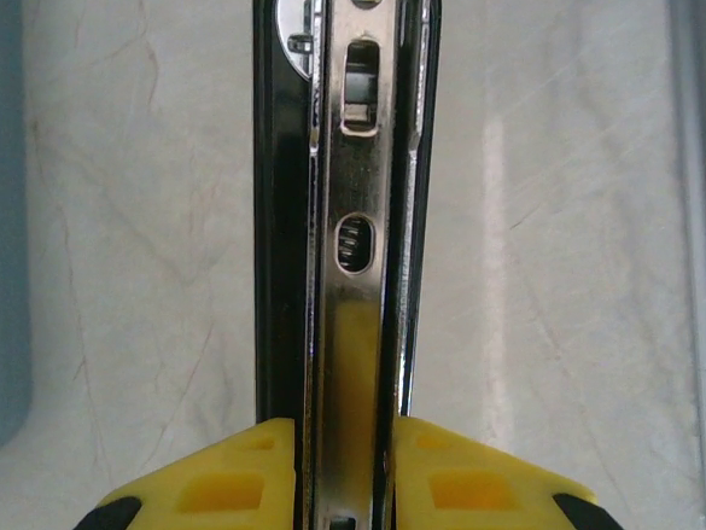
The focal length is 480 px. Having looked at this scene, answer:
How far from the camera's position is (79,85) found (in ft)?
0.617

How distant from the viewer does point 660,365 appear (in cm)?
20.8

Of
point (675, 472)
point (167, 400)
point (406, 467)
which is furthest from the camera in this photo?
point (675, 472)

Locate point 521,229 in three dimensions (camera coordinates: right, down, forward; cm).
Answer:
(7.3, -1.5, 20.7)

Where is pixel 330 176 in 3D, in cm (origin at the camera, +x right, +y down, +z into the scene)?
(-0.4, -1.4, 7.3)

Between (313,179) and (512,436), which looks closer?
(313,179)

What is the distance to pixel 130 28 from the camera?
0.194 meters

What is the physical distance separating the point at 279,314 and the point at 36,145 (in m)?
0.157

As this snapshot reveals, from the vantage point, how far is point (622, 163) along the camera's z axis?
0.217 meters

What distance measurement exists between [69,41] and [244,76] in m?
0.072

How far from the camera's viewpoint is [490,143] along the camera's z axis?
209 mm

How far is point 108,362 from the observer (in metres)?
0.178

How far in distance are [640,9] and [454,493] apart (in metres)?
0.253

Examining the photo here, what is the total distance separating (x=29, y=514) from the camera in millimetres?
168

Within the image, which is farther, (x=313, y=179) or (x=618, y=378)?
(x=618, y=378)

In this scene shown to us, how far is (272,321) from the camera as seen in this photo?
8.8 cm

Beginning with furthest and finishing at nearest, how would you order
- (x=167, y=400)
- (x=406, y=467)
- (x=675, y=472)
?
(x=675, y=472) > (x=167, y=400) > (x=406, y=467)

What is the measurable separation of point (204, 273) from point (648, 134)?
208mm

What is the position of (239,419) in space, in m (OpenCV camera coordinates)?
(-0.044, 0.060, 0.182)

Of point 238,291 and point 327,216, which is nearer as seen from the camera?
point 327,216

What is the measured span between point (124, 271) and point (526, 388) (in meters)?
0.170

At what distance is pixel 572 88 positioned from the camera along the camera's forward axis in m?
0.218

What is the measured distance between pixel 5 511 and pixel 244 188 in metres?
0.148
